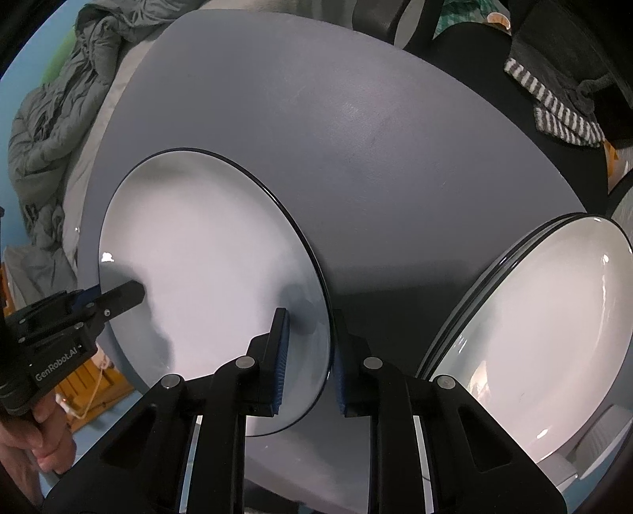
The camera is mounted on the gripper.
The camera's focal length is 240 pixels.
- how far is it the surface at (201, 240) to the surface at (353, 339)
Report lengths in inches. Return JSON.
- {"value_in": 3.7}
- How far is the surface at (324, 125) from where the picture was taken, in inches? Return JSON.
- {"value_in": 4.4}
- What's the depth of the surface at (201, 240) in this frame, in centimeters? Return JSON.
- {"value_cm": 12.6}
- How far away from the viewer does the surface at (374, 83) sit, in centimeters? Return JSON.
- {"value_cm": 10.0}
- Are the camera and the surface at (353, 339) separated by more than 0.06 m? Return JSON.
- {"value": true}
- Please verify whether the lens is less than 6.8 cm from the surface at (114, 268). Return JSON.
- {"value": false}
